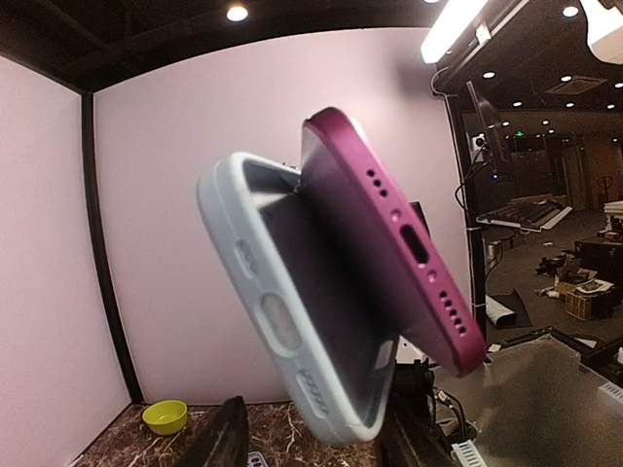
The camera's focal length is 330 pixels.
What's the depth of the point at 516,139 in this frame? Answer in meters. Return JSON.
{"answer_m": 3.707}
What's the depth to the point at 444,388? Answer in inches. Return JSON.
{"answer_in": 27.1}
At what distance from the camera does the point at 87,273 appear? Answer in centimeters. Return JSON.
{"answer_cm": 78.7}
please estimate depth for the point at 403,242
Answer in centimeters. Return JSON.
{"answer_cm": 7.6}
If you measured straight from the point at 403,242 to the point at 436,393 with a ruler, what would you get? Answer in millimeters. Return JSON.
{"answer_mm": 733}
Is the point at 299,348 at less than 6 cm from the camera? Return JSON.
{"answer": false}
